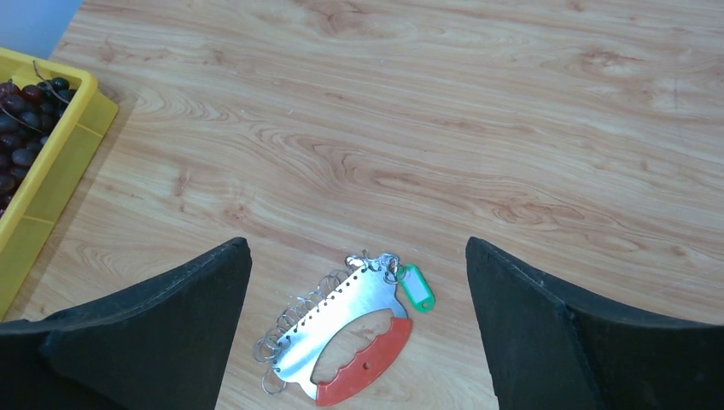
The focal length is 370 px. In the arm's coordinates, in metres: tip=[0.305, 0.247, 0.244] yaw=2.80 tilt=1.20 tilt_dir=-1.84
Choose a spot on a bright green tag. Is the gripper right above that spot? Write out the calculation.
Bright green tag: pixel (421, 296)
Going straight down, the gripper lands at: (398, 291)
Error right in the picture ≈ 0.022 m
Error up in the picture ≈ -0.006 m
Picture right, in the arm's axes = (cos(yaw), sin(yaw)) = (cos(2.80), sin(2.80)) = (-0.942, 0.335)
Picture up, in the arm's axes = (-sin(yaw), cos(yaw)) = (-0.335, -0.942)
Move = error right × picture right + error up × picture up = 0.022 × (-0.942, 0.335) + (-0.006) × (-0.335, -0.942) = (-0.019, 0.013) m
Target = tip + move = (0.305, 0.247) + (-0.019, 0.013) = (0.286, 0.260) m
Length of the move = √((-0.019)² + 0.013²) = 0.023 m
Lined up (within 0.02 m)? 0.023 ≥ 0.02, so no
